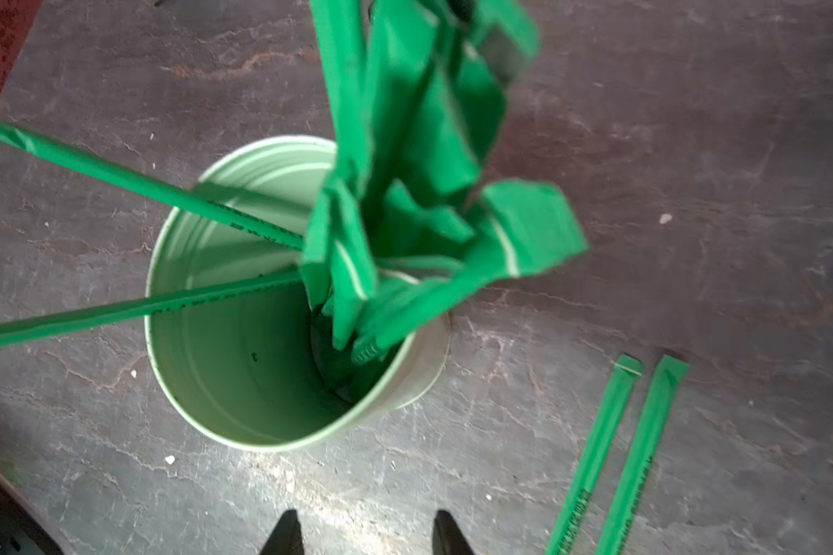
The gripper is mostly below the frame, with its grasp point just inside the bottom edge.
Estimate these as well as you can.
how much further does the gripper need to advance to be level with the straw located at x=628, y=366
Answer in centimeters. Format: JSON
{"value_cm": 13.4}
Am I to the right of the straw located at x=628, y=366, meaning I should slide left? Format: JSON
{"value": false}
